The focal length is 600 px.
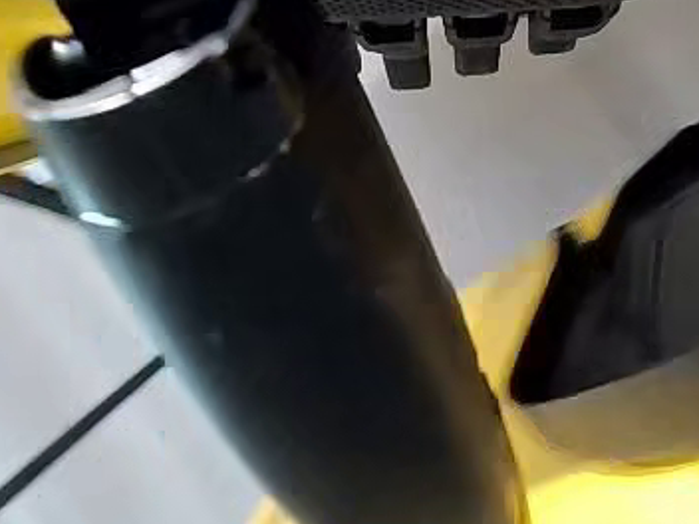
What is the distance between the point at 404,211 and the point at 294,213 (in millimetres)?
17

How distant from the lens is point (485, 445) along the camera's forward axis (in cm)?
9.6

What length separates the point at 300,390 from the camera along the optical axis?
0.268 feet

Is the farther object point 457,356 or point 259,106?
point 457,356

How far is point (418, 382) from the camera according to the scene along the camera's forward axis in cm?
8.5

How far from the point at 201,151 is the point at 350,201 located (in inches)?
0.71

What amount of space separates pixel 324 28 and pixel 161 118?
0.02m

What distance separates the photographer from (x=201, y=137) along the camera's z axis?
6.5 cm

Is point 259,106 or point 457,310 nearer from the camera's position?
point 259,106

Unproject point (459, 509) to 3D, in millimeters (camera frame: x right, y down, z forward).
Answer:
(18, 39, 96)

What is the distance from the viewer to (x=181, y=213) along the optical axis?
6.9cm

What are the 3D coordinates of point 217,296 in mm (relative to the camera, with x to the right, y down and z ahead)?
(-16, 4, 75)

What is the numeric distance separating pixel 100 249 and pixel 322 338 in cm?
2.9

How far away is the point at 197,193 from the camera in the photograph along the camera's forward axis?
68 mm

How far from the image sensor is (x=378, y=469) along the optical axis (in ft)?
0.29

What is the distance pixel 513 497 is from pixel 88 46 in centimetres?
9.3

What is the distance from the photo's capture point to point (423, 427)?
0.287 ft

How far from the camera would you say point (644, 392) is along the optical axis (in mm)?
203

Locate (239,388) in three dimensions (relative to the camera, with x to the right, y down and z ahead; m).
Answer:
(-0.014, 0.016, 0.082)
